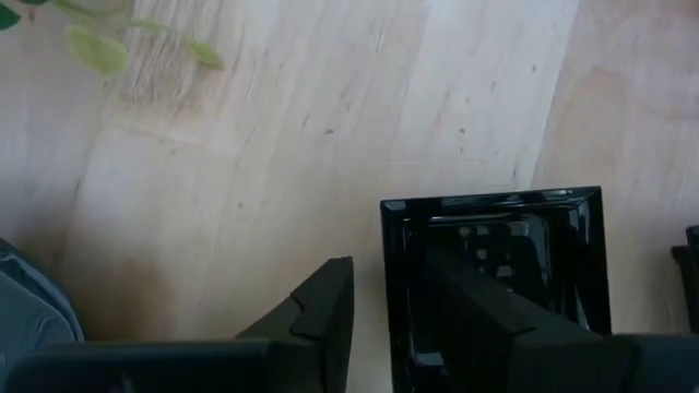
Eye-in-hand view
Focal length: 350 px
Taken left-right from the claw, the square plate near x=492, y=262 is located 30 mm right.
